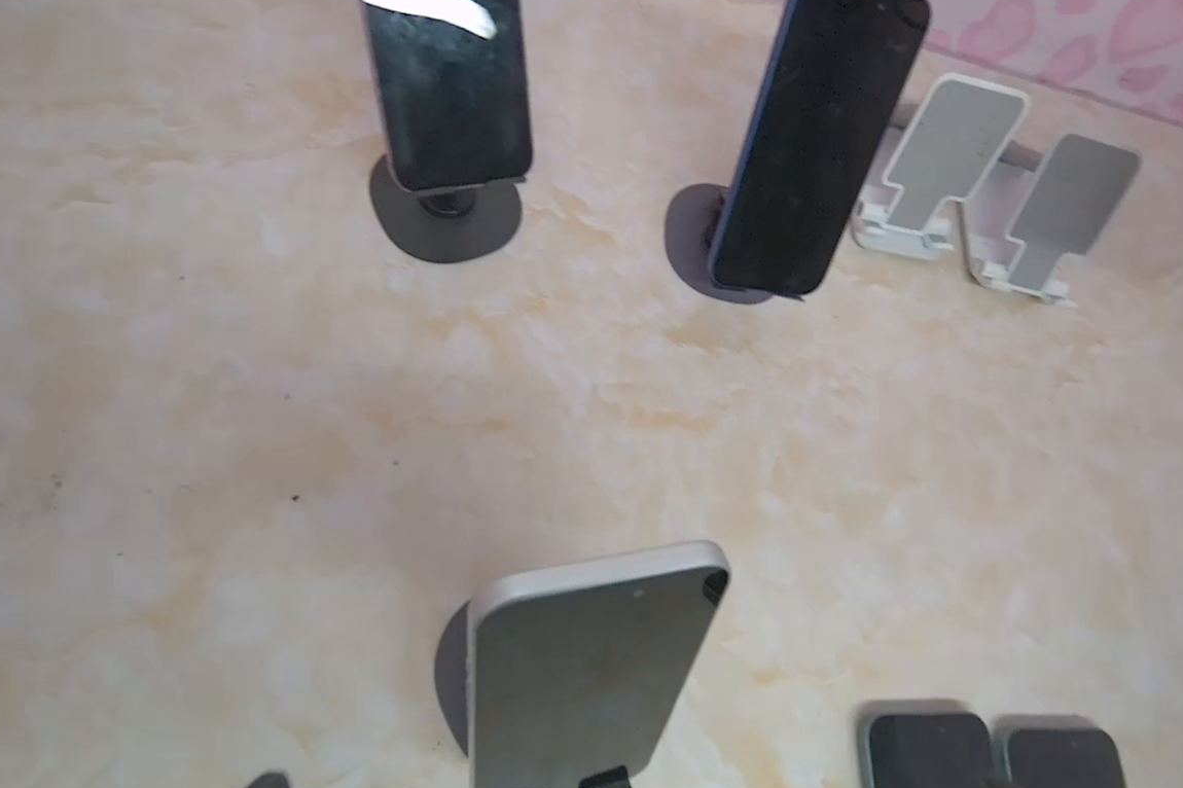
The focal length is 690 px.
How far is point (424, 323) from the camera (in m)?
0.371
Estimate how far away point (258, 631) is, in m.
0.299
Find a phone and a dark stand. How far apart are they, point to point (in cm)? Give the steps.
Phone: at (852, 25), depth: about 31.5 cm
Dark stand: at (447, 226), depth: about 39.4 cm
Gap in the image plane: about 21.5 cm
Depth gap = 39.4 - 31.5 = 7.9 cm
Distance = sqrt(gap in the image plane^2 + depth gap^2) = sqrt(21.5^2 + 7.9^2) = 22.9 cm
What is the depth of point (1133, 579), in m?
0.423
